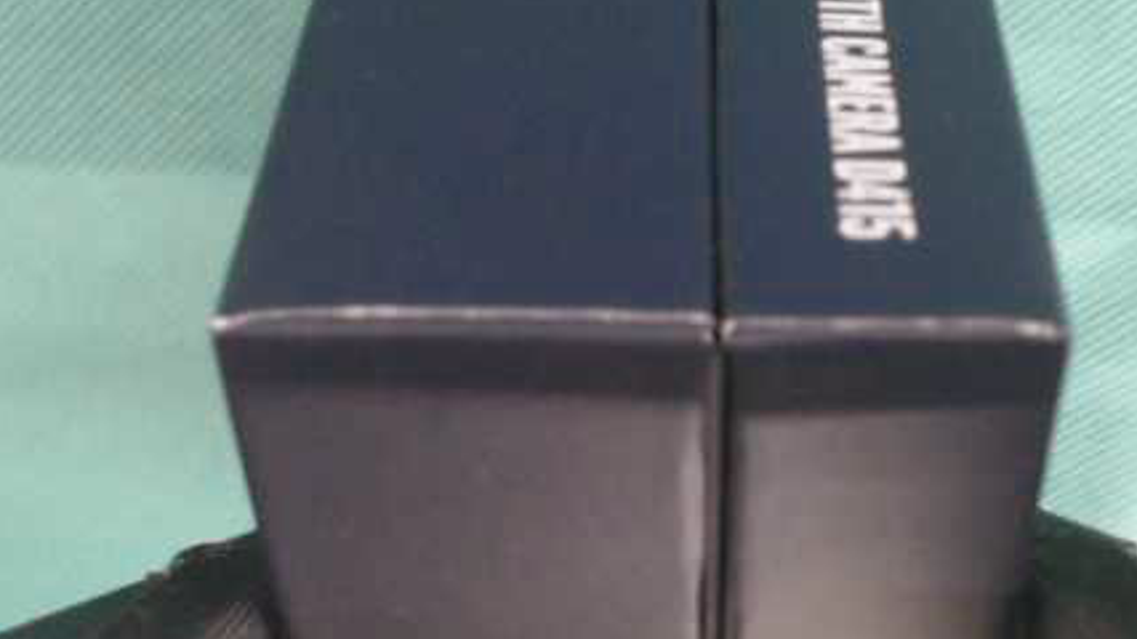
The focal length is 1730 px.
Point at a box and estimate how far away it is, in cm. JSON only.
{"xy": [635, 427], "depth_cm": 10.5}
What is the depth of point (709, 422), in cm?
10.5
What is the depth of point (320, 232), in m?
0.10
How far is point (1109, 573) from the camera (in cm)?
12.3
